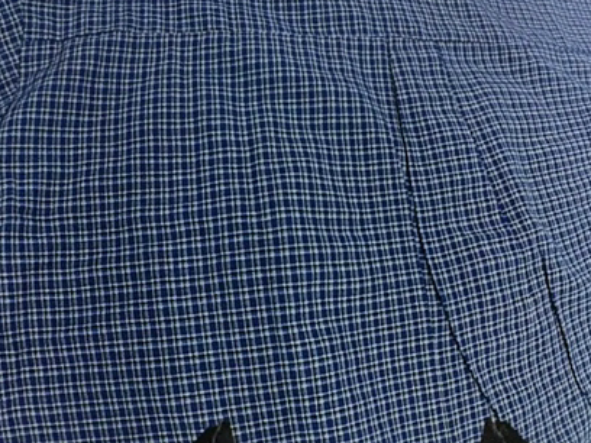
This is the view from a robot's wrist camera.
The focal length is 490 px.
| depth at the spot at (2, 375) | 19.9cm |
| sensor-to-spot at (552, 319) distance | 26.8cm |
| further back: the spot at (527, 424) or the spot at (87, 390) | the spot at (527, 424) |
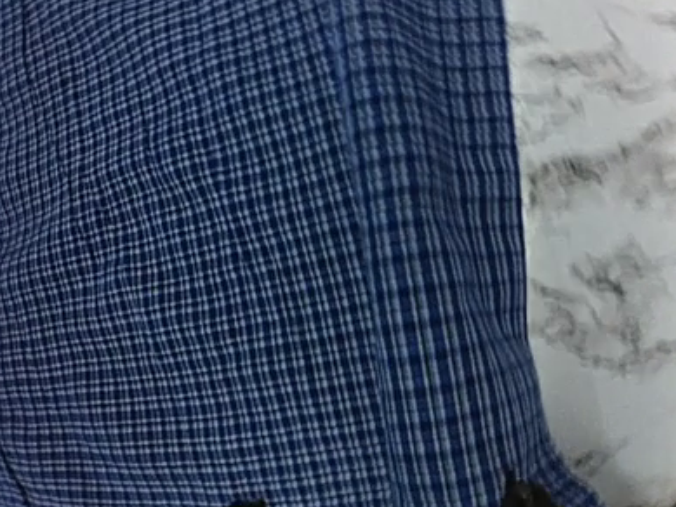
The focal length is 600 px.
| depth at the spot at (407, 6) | 18.8cm |
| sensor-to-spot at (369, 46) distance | 17.8cm |
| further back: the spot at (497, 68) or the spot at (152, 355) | the spot at (152, 355) |
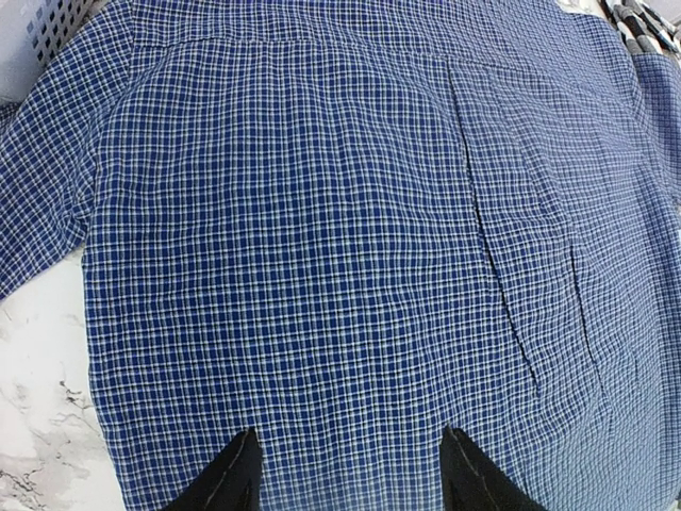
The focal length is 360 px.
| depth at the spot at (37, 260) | 15.4cm |
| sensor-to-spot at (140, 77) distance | 17.3cm |
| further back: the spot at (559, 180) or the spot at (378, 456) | the spot at (559, 180) |
